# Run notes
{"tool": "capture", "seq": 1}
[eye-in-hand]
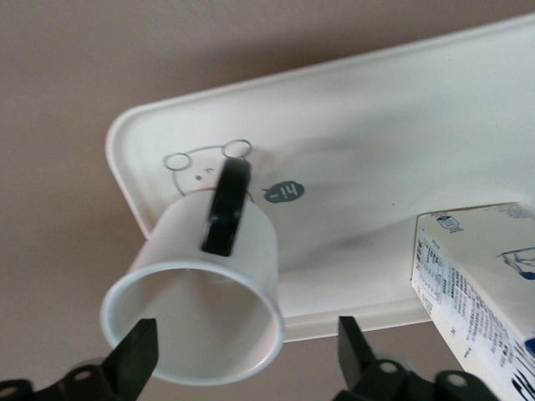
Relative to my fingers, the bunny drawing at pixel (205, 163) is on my left.
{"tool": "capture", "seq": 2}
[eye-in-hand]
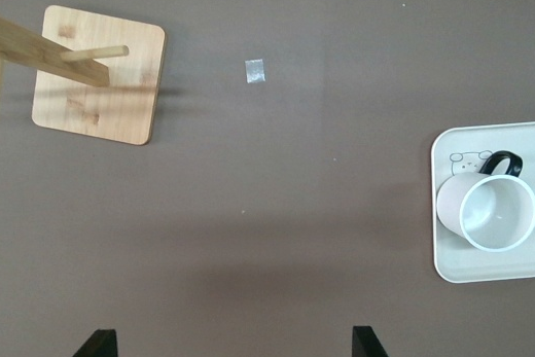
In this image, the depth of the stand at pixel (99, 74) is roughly 50.2 cm.
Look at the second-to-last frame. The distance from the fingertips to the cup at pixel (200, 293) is 8.8 cm.
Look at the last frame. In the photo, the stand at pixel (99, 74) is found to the left of the gripper.
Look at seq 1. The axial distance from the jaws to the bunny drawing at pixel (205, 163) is 5.9 cm.
